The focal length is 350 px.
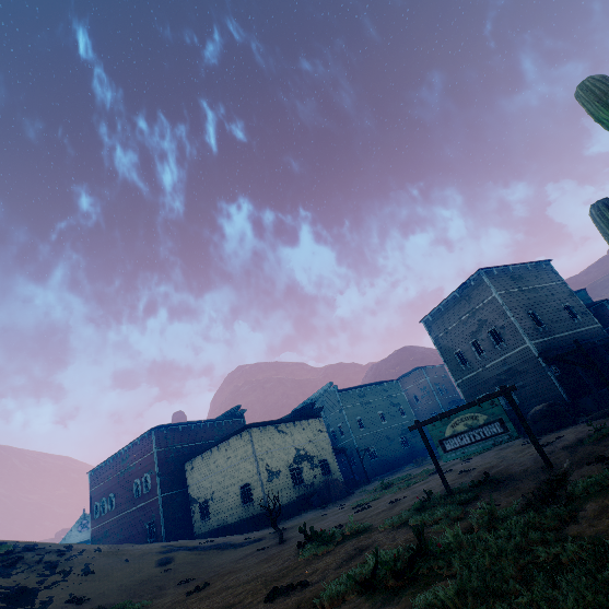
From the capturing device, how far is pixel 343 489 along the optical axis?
94.5ft

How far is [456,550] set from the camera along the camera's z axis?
5.39 metres

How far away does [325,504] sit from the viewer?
28519mm

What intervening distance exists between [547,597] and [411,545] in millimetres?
3748

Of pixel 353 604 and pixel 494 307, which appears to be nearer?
pixel 353 604

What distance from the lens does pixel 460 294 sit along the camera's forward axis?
93.6ft

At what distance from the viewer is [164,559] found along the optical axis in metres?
16.9

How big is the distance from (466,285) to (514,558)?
2584 cm

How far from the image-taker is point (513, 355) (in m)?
25.2

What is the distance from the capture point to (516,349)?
81.7 ft

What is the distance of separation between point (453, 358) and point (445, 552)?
88.2 feet

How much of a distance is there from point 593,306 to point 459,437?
95.0 ft

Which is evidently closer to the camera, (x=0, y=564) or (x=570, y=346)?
(x=0, y=564)

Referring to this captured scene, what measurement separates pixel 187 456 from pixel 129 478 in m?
6.57

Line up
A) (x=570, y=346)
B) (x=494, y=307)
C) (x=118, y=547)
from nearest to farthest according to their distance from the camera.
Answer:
(x=118, y=547), (x=570, y=346), (x=494, y=307)

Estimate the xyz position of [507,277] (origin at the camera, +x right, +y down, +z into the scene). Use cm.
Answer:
(1553, -212, 2708)

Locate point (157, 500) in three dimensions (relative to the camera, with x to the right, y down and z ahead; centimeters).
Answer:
(-1361, 1805, 3292)

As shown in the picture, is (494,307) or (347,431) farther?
(347,431)

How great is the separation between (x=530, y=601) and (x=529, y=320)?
83.8 ft

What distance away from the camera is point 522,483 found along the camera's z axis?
29.5ft

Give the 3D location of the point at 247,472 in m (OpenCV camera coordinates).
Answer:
(-4.66, 13.61, 28.92)

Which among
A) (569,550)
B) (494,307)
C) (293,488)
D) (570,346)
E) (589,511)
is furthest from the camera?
(293,488)

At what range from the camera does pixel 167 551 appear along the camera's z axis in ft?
60.3
